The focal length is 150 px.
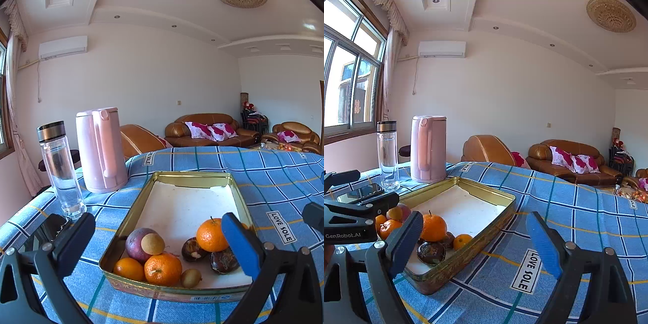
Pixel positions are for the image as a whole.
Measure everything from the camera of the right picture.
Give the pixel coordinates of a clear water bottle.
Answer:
[388,155]

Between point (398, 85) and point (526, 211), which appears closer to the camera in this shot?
point (526, 211)

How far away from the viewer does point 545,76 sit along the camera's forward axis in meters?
2.573

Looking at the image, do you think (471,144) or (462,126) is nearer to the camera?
(471,144)

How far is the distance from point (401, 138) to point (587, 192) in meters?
2.718

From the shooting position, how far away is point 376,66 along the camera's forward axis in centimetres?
149.8

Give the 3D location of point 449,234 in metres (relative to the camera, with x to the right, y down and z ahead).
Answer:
(-0.062, 0.123, 0.234)

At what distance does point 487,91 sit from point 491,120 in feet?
1.714

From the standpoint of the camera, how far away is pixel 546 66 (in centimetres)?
251.9

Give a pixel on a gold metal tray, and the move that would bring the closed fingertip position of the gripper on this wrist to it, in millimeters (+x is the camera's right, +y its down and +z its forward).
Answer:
(497, 196), offset (39, 42, 259)

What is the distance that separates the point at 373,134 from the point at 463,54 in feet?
6.215

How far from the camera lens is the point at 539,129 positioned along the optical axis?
2.801 meters

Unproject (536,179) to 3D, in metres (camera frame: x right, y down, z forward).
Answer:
(0.165, 0.054, 0.479)

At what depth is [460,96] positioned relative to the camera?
2401 millimetres

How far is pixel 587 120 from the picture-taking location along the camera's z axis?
2.966 metres

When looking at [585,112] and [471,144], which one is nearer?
[471,144]

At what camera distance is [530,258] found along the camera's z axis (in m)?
0.223

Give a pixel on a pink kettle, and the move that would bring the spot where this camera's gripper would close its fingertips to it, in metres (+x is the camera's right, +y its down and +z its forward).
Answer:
(429, 149), offset (-0.168, -0.084, 0.328)

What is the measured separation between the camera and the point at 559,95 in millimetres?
2720

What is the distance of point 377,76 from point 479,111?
179.5cm
